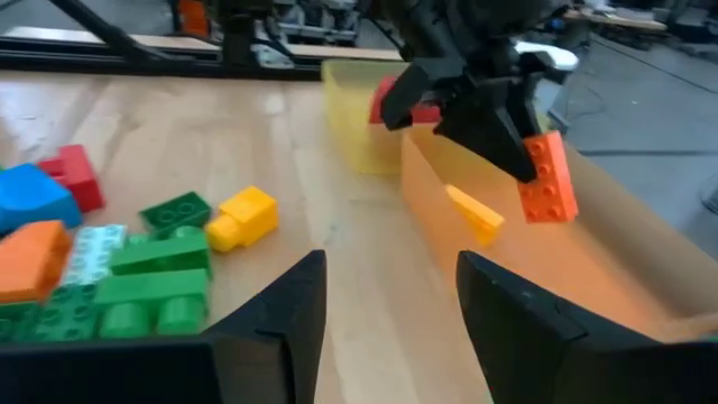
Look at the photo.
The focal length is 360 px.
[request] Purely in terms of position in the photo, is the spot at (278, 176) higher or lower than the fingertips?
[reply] Higher.
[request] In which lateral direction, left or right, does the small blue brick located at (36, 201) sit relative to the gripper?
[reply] Left.
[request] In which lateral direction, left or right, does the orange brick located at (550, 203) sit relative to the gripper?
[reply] Right.
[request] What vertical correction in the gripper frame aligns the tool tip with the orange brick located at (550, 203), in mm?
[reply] Down: 40 millimeters.
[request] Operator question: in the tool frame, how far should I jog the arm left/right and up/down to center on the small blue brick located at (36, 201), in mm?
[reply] Left: 257 millimeters, down: 38 millimeters.
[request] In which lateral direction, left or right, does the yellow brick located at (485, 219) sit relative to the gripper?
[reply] Right.
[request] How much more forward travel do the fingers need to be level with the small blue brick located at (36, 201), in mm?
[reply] 160 millimeters.
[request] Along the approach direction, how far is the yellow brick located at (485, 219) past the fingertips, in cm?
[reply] 21.3 centimeters.
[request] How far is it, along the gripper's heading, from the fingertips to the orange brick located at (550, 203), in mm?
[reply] 160 millimeters.
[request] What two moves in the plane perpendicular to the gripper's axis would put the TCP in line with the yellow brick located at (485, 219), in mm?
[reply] Right: 103 millimeters, down: 75 millimeters.
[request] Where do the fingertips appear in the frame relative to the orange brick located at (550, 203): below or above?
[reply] Below.
